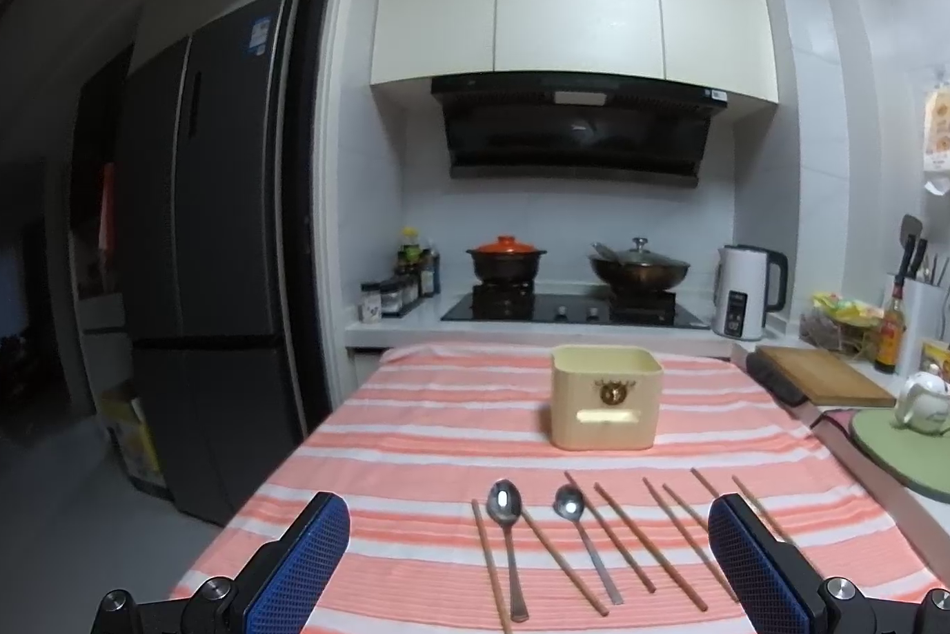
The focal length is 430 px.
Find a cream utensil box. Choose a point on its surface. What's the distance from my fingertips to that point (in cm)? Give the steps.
Where the fingertips would meet: pixel (526, 485), depth ≈ 13.1 cm
Cream utensil box: pixel (606, 389), depth ≈ 60.2 cm
Forward = object depth − fingertip depth = 60.2 − 13.1 = 47.1 cm
Right of the fingertips ≈ 11.3 cm
Down from the fingertips ≈ -1.3 cm
Total distance = √(forward² + right² + down²) = √(47.1² + 11.3² + (-1.3)²) = 48.5 cm
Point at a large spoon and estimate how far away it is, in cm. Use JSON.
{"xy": [502, 505], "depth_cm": 48.5}
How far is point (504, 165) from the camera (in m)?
1.480
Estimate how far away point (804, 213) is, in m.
0.982
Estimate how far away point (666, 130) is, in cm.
121.3
